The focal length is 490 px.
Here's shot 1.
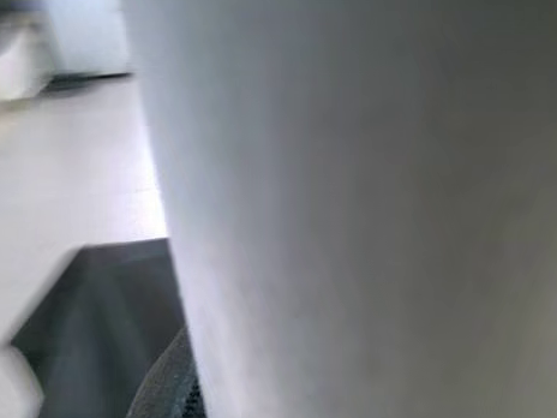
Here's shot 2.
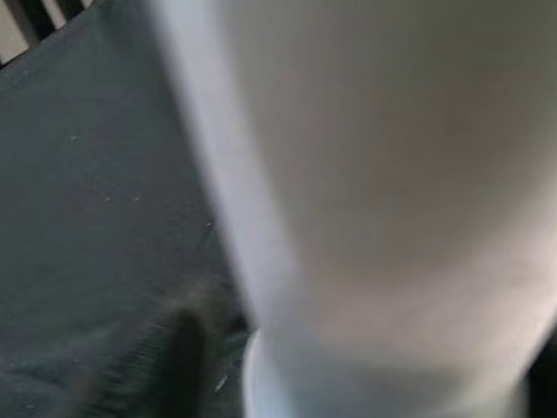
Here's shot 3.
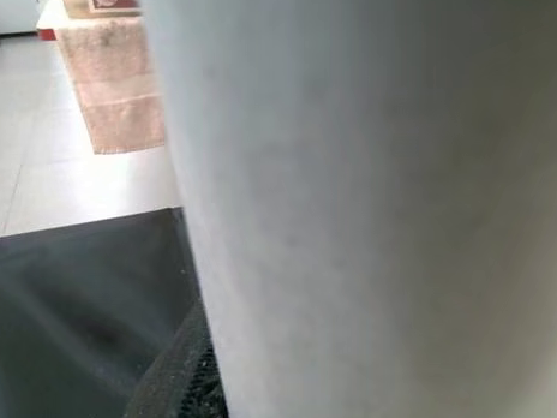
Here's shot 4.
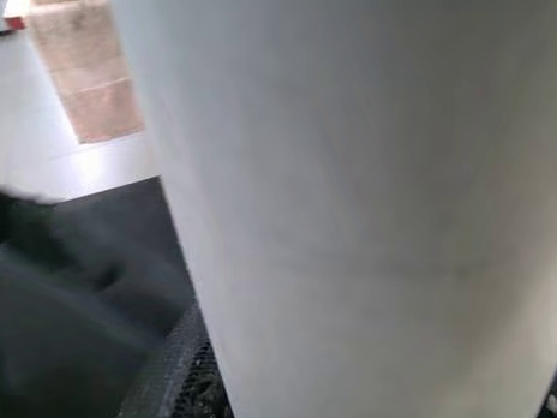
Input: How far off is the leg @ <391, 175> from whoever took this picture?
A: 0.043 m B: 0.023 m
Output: A
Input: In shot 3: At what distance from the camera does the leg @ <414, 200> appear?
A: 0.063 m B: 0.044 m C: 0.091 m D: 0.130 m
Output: B
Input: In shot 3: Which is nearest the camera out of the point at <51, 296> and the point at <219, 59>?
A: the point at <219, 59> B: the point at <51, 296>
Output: A
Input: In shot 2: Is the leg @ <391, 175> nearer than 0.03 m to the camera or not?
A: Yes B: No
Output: B
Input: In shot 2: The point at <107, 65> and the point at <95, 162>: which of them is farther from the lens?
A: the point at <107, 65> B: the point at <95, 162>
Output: A
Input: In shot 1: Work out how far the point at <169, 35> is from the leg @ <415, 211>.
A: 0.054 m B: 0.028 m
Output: B
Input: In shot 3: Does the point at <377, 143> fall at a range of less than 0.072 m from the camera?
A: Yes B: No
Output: A
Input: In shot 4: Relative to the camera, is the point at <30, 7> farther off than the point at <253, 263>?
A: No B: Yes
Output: B
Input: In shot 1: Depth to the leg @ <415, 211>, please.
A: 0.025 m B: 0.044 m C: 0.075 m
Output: B
